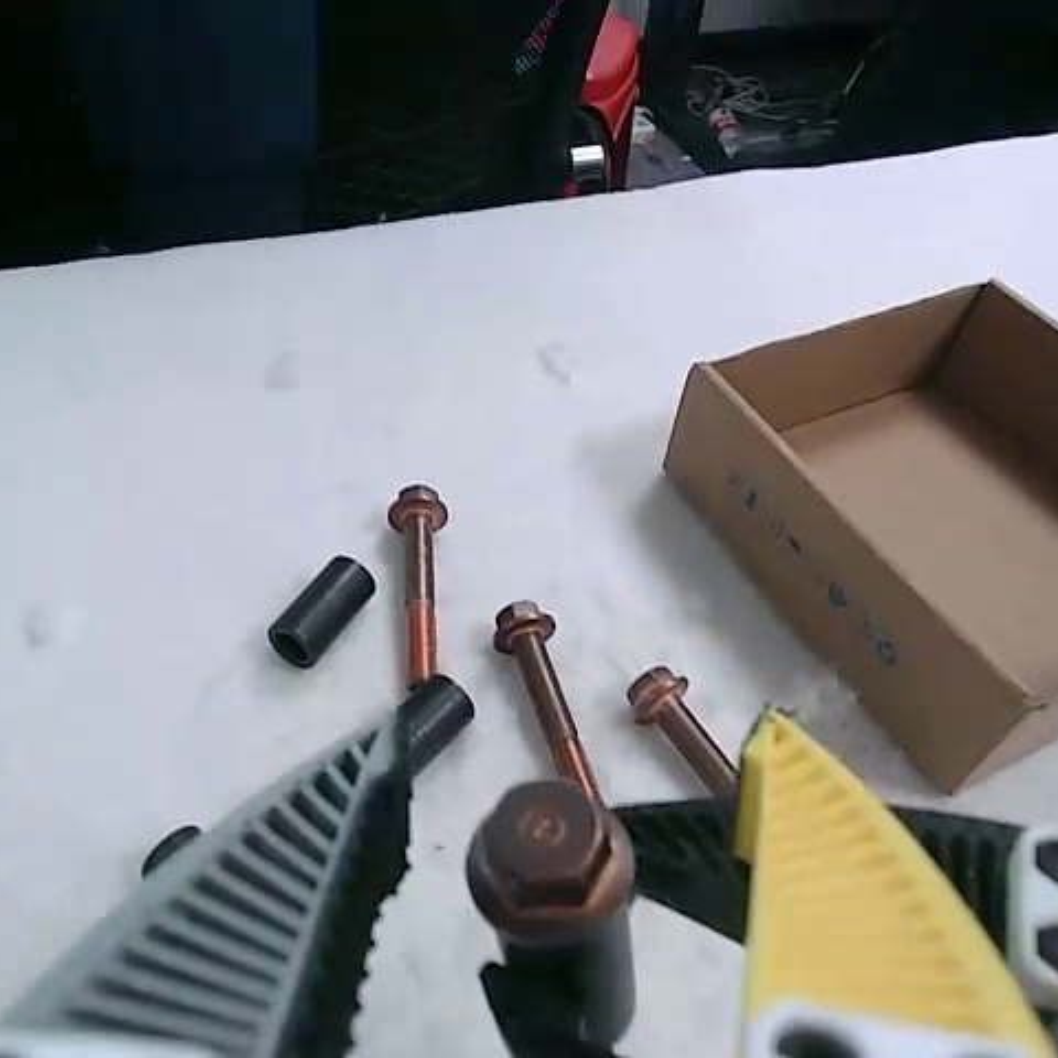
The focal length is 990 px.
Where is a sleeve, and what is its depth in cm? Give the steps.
Pixel: (318, 611)
Endpoints: (283, 656), (363, 565)
Size in the image = √((363 − 283)² + (656 − 565)²) = 121 px
Actual size ≈ 3.7 cm
Depth = focal length × actual size ÷ size in the image = 990 × 3.7 ÷ 121 = 30.3 cm
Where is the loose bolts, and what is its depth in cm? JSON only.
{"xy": [543, 686], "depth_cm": 29.8}
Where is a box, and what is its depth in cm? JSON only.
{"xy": [829, 598], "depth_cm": 31.2}
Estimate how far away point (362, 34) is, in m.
0.59
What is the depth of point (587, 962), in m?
0.13
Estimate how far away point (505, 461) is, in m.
0.38
